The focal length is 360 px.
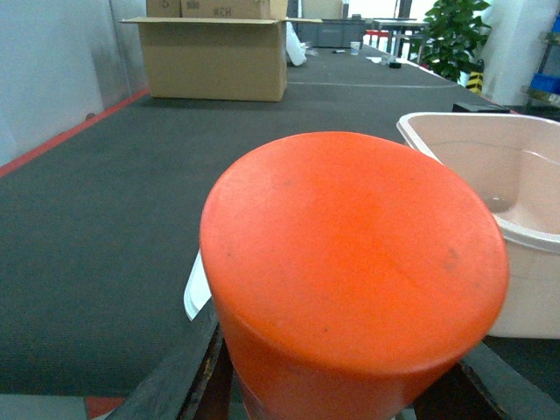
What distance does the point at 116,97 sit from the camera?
122.1cm

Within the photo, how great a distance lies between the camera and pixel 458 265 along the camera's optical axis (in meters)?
0.061

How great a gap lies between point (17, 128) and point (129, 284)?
62.7 centimetres

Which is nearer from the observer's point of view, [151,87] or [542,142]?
[542,142]

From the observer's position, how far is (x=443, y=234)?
6.4 cm

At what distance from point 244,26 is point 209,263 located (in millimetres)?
1213

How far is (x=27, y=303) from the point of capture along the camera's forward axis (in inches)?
15.73

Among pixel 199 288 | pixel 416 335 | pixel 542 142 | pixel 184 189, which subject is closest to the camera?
pixel 416 335

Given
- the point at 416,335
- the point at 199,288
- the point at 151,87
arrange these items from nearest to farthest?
the point at 416,335 → the point at 199,288 → the point at 151,87

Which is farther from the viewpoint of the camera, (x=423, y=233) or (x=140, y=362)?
(x=140, y=362)

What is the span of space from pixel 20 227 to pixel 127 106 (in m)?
0.750

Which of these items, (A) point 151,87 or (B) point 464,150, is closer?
(B) point 464,150

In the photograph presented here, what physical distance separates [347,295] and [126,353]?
36.0cm

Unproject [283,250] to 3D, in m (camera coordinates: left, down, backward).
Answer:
(0.001, 0.006, -0.061)

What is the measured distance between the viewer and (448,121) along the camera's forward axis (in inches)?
20.45

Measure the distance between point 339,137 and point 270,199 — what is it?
0.065 feet

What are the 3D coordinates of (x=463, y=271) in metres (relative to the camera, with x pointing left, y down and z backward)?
(-0.030, 0.009, -0.060)

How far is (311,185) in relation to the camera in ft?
0.213

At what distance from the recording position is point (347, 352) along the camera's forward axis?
5.3cm

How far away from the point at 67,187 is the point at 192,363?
0.696 metres

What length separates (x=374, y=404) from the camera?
0.203 ft

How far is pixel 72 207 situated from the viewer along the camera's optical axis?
583 millimetres

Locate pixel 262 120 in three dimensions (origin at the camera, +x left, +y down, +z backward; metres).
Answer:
(0.073, -0.287, -1.033)
